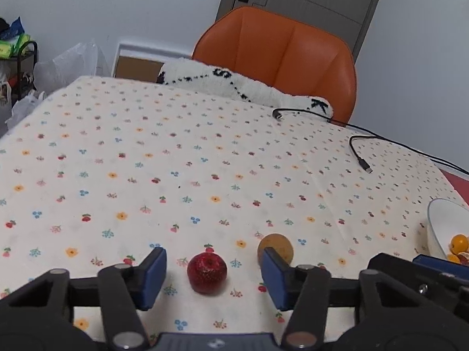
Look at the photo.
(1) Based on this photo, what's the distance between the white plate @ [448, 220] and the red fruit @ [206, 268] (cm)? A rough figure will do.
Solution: 32 centimetres
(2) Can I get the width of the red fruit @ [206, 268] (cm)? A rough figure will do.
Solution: 2 centimetres
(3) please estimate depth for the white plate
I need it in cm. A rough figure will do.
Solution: 29 centimetres
